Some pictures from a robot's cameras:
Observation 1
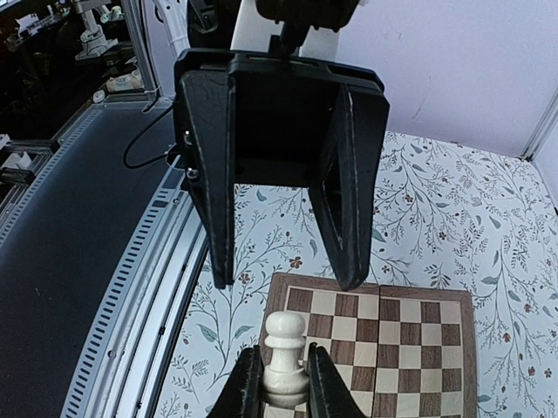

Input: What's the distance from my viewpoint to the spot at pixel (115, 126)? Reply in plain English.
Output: Around 65.8 cm.
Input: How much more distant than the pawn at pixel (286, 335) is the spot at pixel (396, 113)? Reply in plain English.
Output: Roughly 57.0 cm.
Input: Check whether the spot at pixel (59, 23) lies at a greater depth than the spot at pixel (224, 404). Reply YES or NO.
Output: YES
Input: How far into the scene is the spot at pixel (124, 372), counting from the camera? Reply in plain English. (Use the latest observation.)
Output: The spot at pixel (124, 372) sits about 31.7 cm away.
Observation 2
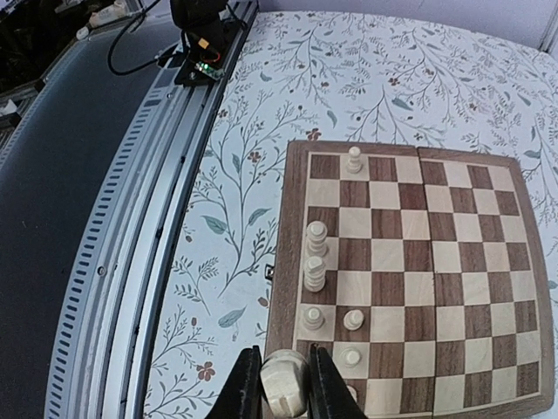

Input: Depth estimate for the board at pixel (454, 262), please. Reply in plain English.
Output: Estimated at 23.8 cm.
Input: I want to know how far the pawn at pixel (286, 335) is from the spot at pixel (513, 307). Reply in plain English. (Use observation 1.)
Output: Estimated: 47.3 cm.
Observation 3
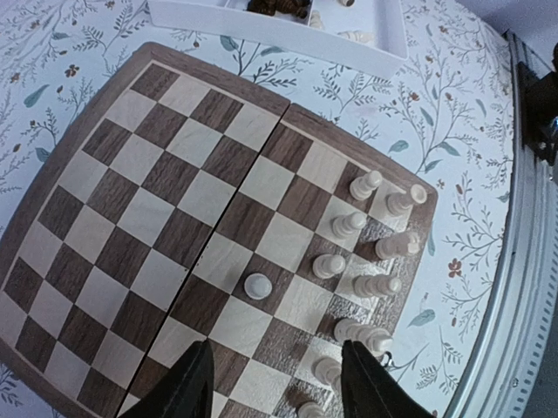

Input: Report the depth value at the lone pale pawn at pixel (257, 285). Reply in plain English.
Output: Estimated at 17.7 cm.
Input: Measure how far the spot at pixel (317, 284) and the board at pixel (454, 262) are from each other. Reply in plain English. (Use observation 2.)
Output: I'd say 13.0 cm.
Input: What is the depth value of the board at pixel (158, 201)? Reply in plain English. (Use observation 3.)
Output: The camera is 18.4 cm from the board at pixel (158, 201).
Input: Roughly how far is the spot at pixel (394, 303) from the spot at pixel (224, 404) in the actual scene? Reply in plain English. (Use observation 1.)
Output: It's about 34.3 cm.
